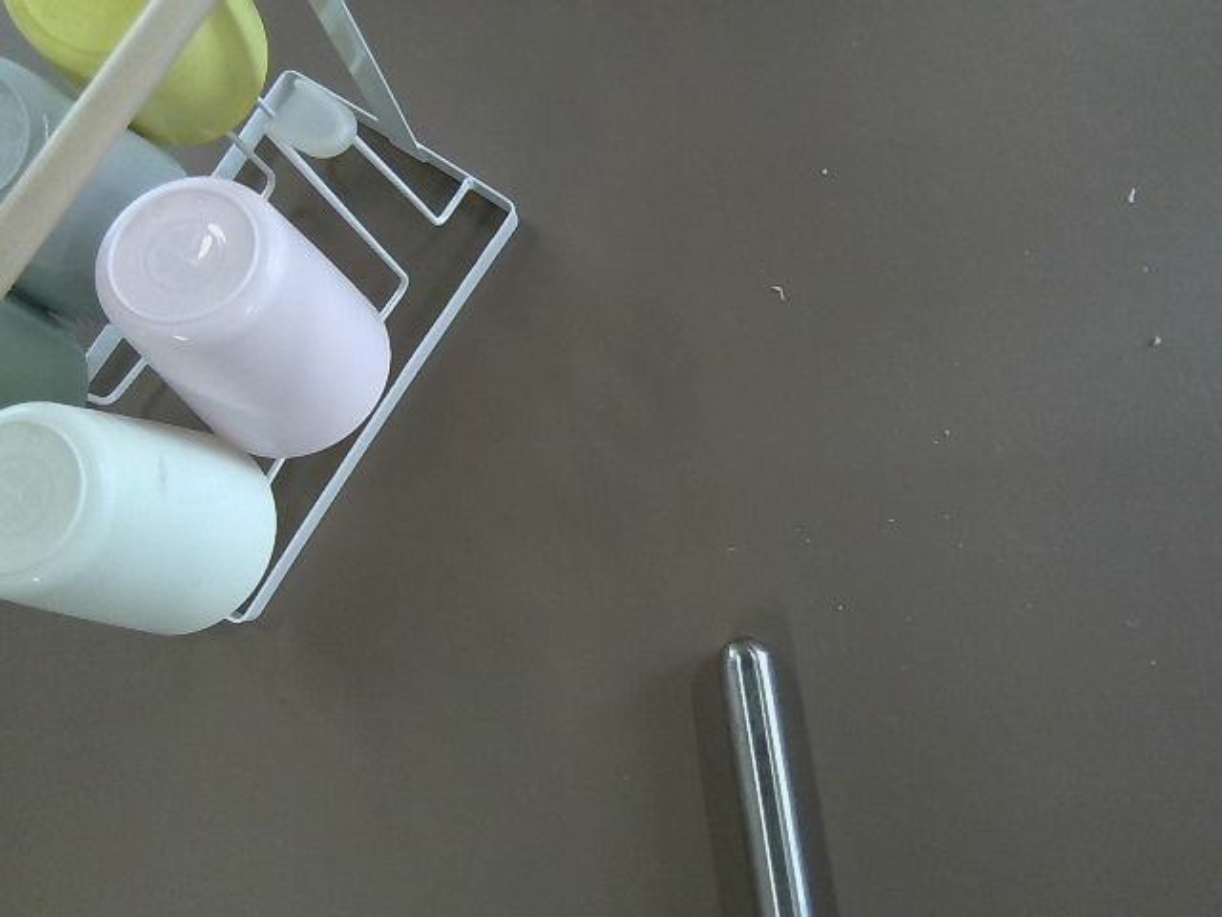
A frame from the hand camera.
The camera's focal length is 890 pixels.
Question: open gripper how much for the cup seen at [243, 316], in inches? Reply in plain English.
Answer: A gripper closing on the cup seen at [243, 316] needs an opening of about 2.4 inches.

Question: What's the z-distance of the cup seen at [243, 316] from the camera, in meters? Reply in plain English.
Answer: The distance from the camera to the cup seen at [243, 316] is 0.259 meters.

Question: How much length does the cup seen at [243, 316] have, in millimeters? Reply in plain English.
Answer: At full length, the cup seen at [243, 316] measures close to 100 millimeters.

